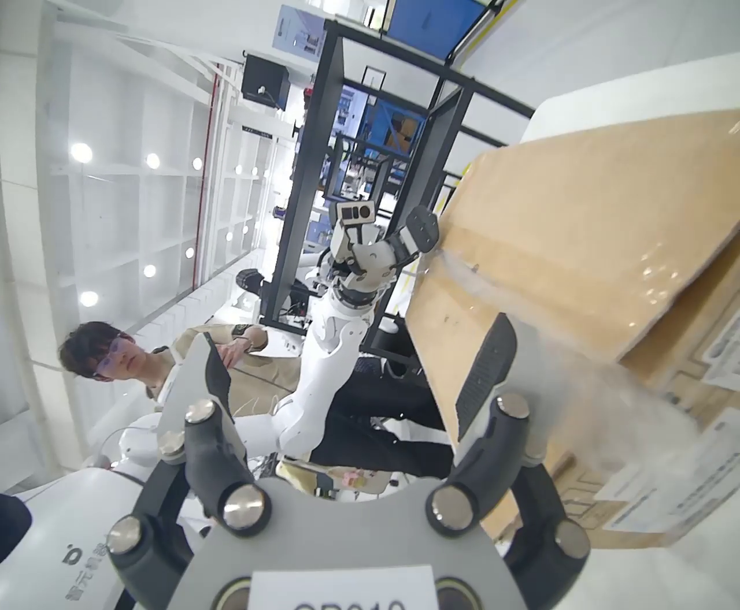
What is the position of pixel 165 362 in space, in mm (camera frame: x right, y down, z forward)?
(-690, 202, 983)

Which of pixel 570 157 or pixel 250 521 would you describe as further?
pixel 570 157

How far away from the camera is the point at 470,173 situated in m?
0.328

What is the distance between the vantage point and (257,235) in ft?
18.792

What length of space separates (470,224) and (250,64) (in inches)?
135.05

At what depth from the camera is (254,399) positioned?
2.960ft

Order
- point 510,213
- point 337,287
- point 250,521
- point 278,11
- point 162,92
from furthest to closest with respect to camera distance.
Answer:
point 162,92 → point 278,11 → point 337,287 → point 510,213 → point 250,521

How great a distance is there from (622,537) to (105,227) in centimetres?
473.1

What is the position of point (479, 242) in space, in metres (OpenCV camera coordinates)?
(0.106, -0.055, 0.246)

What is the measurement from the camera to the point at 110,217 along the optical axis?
335.1 centimetres

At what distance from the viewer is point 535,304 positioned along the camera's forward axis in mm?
160

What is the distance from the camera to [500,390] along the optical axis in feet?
0.249

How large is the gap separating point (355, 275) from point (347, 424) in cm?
71.5

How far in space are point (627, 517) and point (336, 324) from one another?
1.243ft

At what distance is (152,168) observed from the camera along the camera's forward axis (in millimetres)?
3650

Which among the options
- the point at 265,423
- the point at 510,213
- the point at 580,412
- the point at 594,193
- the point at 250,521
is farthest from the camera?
the point at 265,423

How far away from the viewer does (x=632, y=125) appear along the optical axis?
0.138m

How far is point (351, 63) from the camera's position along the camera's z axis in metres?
2.563

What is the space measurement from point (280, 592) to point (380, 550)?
1.8 cm

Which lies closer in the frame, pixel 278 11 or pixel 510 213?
pixel 510 213

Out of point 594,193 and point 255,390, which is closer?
point 594,193

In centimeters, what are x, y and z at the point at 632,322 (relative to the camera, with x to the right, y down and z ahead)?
(10.9, 0.7, 10.5)

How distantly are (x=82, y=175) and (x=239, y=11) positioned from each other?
7.777 ft
